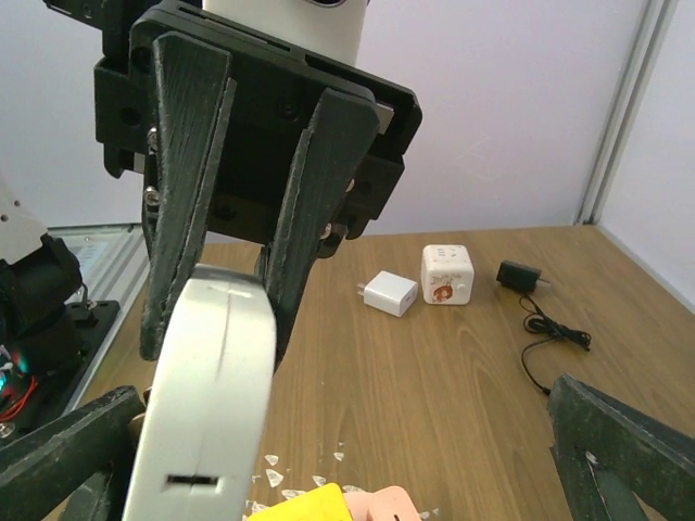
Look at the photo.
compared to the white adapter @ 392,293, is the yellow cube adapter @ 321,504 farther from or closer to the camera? closer
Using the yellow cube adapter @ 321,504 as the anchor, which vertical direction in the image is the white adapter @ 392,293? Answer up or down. up
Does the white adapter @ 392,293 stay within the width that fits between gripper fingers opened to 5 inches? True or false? True
